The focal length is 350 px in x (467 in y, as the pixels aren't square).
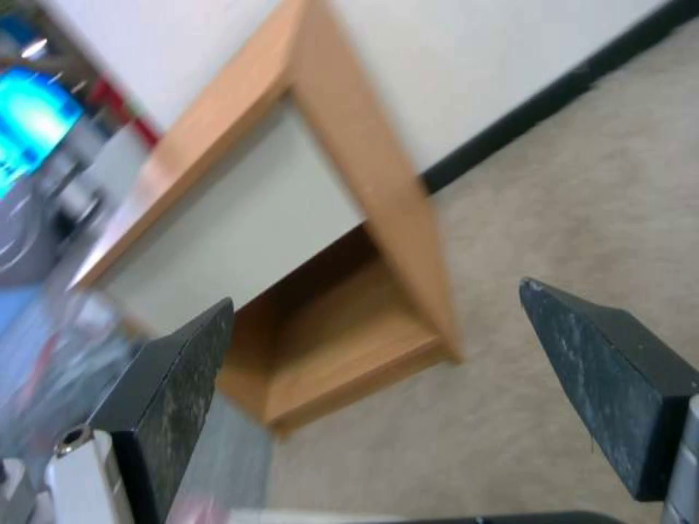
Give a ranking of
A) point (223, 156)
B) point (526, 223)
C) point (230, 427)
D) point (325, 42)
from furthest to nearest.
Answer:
point (230, 427) > point (526, 223) > point (325, 42) > point (223, 156)

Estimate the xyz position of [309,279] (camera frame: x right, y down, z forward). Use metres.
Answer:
(-0.098, 0.028, 0.846)

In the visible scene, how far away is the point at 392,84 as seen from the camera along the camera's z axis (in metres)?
0.715

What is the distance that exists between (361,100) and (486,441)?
0.432 metres

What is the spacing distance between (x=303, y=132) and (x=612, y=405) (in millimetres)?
339

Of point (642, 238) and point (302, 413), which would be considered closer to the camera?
point (642, 238)

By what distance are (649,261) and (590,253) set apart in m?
0.075

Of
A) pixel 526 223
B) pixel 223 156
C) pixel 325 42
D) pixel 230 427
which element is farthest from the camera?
pixel 230 427

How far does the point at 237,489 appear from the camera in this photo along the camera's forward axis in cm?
76.0

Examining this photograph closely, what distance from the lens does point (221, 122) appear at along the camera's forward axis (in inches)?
15.40

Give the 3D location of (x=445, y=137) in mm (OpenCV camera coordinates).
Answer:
(206, -208, 780)

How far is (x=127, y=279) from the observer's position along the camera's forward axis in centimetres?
49.5

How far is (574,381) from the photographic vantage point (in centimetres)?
9.7

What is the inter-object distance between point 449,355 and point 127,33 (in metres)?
0.729

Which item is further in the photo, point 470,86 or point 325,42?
point 470,86

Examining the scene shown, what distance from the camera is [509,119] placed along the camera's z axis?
2.486ft

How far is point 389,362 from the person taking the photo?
23.78 inches

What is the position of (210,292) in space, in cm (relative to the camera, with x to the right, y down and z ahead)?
(-20.4, 3.2, 51.4)

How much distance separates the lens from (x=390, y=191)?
0.531m

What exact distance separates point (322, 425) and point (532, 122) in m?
0.650

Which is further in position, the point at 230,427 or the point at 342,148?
the point at 230,427

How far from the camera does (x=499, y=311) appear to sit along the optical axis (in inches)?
23.88

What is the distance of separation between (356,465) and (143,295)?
0.400 metres
